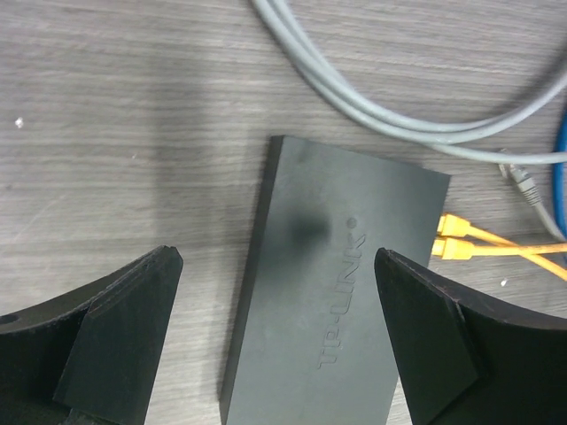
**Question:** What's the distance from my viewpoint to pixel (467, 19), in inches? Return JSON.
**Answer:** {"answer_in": 8.0}

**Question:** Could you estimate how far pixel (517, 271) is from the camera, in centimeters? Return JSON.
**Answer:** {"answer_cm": 25.1}

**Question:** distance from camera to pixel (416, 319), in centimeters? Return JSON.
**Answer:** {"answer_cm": 10.5}

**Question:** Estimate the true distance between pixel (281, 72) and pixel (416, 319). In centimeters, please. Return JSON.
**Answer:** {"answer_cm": 13.5}

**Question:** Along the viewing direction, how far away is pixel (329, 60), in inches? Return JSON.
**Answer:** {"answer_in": 7.3}

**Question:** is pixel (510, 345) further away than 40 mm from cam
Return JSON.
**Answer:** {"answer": true}

